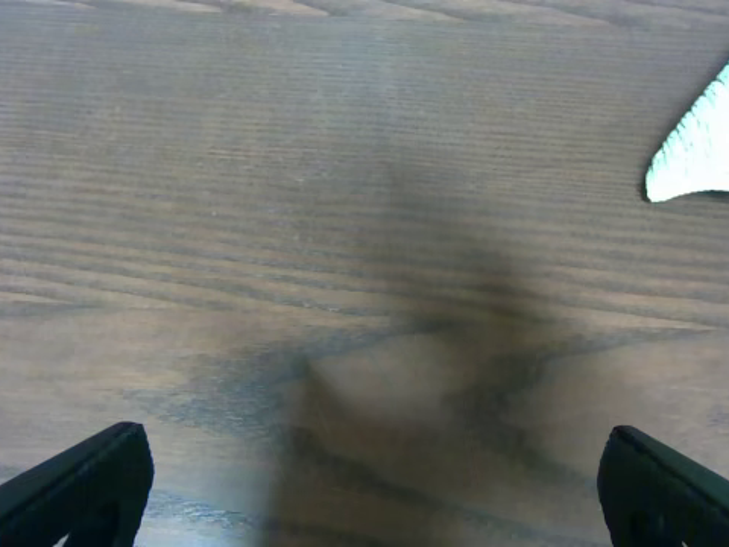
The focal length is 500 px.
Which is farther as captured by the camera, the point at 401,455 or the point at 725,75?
the point at 725,75

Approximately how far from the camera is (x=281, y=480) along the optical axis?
0.574 feet

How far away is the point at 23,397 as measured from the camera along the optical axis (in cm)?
18.7

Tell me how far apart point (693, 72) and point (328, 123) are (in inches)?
7.69

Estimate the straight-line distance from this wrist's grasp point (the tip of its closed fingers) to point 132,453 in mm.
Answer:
43

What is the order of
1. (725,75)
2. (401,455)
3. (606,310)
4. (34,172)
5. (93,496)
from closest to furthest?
(93,496), (401,455), (606,310), (34,172), (725,75)

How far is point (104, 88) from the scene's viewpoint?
0.828 ft

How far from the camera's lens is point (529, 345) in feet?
0.641

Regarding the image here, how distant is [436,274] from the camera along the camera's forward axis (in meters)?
0.208

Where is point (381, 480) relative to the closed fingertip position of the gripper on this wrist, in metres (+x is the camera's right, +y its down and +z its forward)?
(0.006, 0.040, 0.080)

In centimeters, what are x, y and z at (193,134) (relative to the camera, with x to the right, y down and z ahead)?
(-8.3, -6.7, 24.0)

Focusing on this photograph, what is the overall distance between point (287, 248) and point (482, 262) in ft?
0.274

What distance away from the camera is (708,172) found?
0.750 ft

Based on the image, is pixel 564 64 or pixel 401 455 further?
pixel 564 64

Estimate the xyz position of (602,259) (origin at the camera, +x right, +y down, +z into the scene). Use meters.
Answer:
(0.103, -0.006, 0.211)

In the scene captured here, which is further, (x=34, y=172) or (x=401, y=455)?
(x=34, y=172)

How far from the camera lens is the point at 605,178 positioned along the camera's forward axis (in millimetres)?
228

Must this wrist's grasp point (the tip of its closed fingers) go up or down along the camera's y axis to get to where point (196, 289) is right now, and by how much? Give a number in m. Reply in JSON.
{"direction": "up", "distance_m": 0.027}

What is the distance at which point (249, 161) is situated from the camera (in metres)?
0.233

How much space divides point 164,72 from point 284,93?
6.6 centimetres

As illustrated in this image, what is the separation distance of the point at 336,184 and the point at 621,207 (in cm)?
13.0

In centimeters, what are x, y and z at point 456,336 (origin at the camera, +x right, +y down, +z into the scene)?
(3.7, 2.5, 19.7)

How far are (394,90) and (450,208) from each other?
75 millimetres

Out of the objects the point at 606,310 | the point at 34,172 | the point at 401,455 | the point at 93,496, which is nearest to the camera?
the point at 93,496

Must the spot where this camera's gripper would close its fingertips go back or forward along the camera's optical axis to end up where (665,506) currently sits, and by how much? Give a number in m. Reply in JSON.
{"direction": "back", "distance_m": 0.021}

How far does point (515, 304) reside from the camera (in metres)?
0.202
